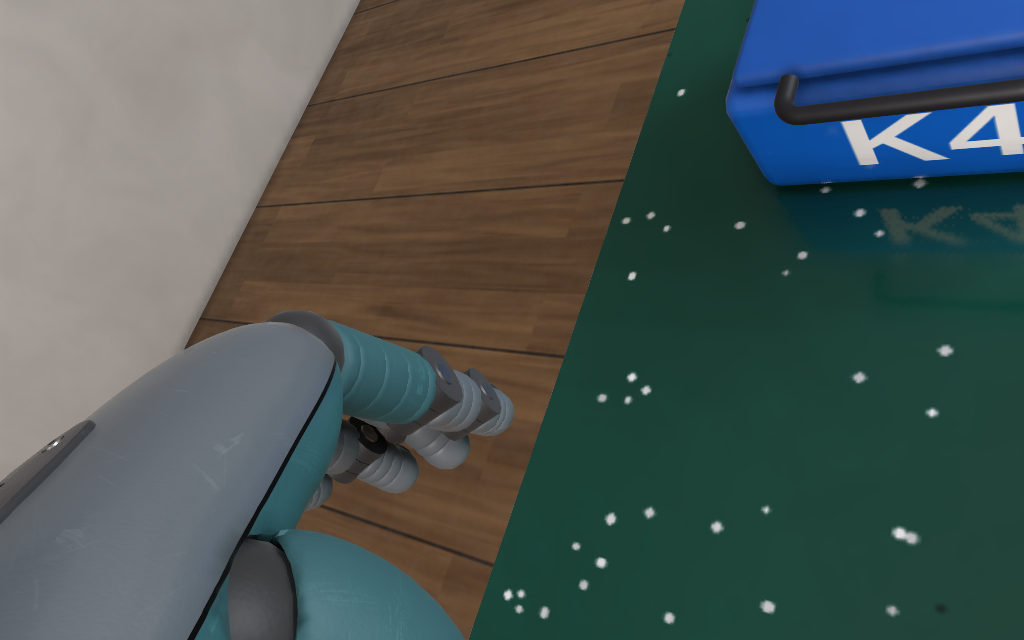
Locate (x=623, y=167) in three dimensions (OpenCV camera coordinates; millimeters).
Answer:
(243, -333, 1710)

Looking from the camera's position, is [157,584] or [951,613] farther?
[951,613]

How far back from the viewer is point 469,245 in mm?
1892

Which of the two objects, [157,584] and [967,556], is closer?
[157,584]

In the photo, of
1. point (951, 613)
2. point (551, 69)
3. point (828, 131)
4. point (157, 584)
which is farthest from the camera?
point (551, 69)

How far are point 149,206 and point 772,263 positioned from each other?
2.275 metres

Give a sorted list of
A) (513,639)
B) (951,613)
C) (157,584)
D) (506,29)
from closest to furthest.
(157,584) < (951,613) < (513,639) < (506,29)

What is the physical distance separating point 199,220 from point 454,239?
1022mm

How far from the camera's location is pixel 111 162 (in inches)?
89.73

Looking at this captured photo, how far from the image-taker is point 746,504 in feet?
1.442

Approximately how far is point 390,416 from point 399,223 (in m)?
1.977

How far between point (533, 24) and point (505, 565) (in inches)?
75.89

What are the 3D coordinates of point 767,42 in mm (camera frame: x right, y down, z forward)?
(146, -159, 450)

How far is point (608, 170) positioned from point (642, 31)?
40.7 cm

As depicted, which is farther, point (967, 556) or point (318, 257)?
point (318, 257)

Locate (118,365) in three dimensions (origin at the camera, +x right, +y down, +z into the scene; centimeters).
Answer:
(-116.7, 13.5, 232.5)

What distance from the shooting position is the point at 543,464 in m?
0.532

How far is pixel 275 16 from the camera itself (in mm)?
2655

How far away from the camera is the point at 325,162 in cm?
250.0

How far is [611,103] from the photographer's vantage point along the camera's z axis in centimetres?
183.0

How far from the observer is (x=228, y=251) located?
257.2 cm

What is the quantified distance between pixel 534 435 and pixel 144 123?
64.10 inches

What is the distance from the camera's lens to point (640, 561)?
46.0cm
